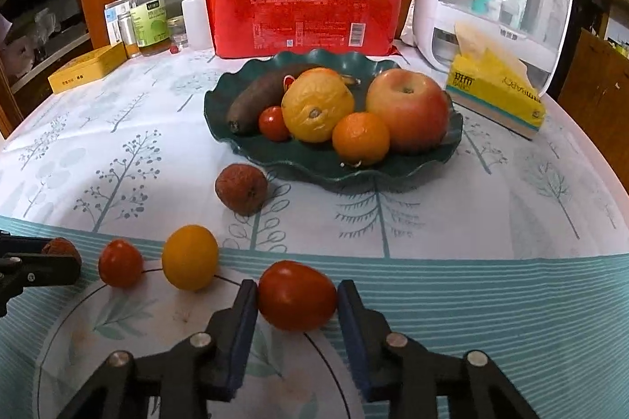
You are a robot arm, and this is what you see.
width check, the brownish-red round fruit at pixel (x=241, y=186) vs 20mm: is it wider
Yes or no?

yes

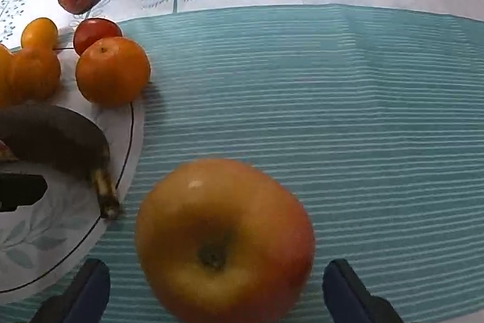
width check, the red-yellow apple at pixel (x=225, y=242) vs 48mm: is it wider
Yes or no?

yes

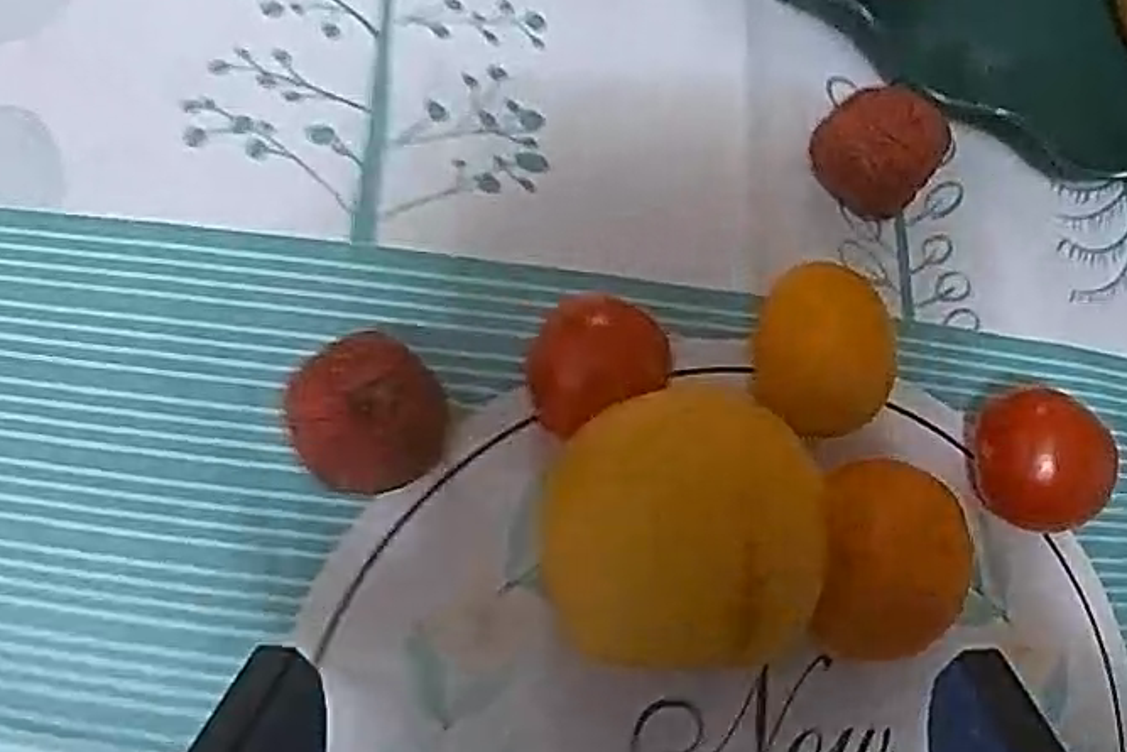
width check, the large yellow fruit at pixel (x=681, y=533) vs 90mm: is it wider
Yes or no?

no

